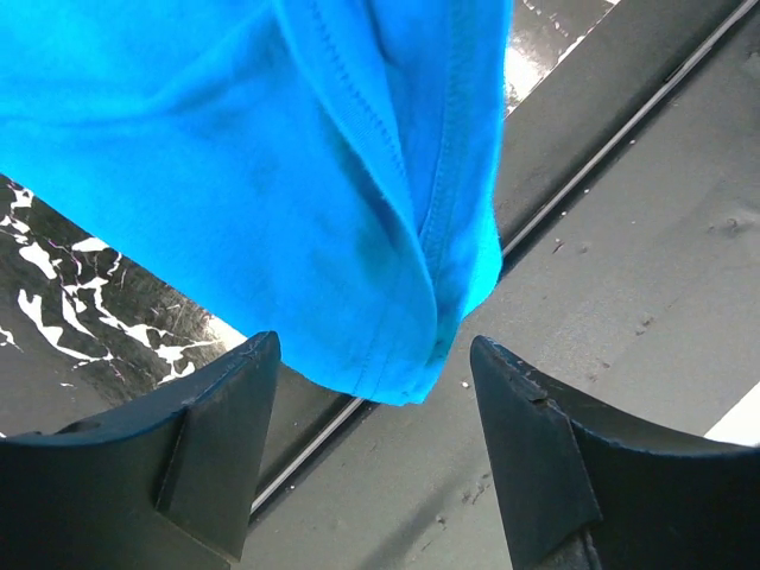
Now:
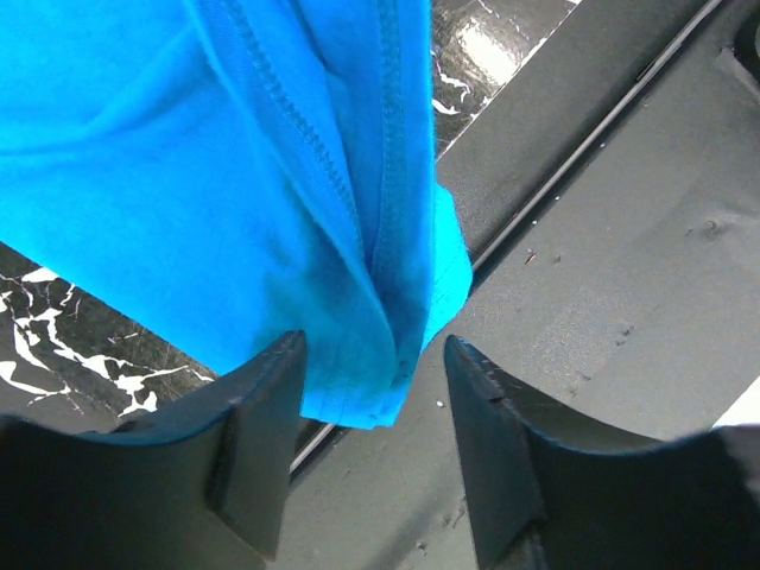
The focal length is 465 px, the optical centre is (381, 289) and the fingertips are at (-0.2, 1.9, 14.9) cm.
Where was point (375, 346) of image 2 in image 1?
[415, 324]
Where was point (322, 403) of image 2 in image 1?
[358, 379]
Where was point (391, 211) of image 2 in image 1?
[444, 194]
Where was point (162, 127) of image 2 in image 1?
[216, 105]
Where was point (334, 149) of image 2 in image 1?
[393, 134]
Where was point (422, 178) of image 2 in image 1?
[483, 163]
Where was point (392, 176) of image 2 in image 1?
[449, 161]
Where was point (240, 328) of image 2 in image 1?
[282, 304]
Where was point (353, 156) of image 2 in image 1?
[406, 142]
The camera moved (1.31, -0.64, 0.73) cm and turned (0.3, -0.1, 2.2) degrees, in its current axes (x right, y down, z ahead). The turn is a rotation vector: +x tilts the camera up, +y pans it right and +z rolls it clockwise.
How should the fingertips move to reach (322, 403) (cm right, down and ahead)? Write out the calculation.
Match in image 1: (358, 379)
Lens distortion: small
Corrected for the turn = (358, 379) rotated by (-0.3, 0.1, -2.2) degrees = (362, 382)
Parallax in x = 362 − 322 = 40 px
Pixels from centre = 362 − 381 = -19 px
Depth = (focal length × move right − pixels from centre × move ahead) ÷ parallax = (465 × 1.31 − (-19) × 0.73) ÷ 40 = (609.15 − (-13.87)) ÷ 40 = 623.02 ÷ 40 = 15.6 cm
Right of the camera = (x − centre x) × depth ÷ focal length = (322 − 381) × 15.6 ÷ 465 = -2.0 cm
Down from the camera = (y − centre y) × depth ÷ focal length = (403 − 289) × 15.6 ÷ 465 = 3.8 cm
Offset = (right, down, depth) − fingertips = (-2.0, 3.8, 15.6) − (-0.2, 1.9, 14.9) = (-1.8, 1.9, 0.7) cm
Between the fingers? maybe
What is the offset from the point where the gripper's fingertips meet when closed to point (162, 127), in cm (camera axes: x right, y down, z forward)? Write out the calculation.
Match in image 1: (216, 105)
Lens distortion: small
Corrected for the turn = (216, 105) rotated by (-0.3, 0.1, -2.2) degrees = (210, 114)
Parallax in x = 210 − 162 = 48 px
Pixels from centre = 210 − 381 = -171 px
Depth = (focal length × move right − pixels from centre × move ahead) ÷ parallax = (465 × 1.31 − (-171) × 0.73) ÷ 48 = (609.15 − (-124.83)) ÷ 48 = 733.98 ÷ 48 = 15.3 cm
Right of the camera = (x − centre x) × depth ÷ focal length = (162 − 381) × 15.3 ÷ 465 = -7.2 cm
Down from the camera = (y − centre y) × depth ÷ focal length = (127 − 289) × 15.3 ÷ 465 = -5.3 cm
Offset = (right, down, depth) − fingertips = (-7.2, -5.3, 15.3) − (-0.2, 1.9, 14.9) = (-7.0, -7.2, 0.4) cm
Between the fingers? no
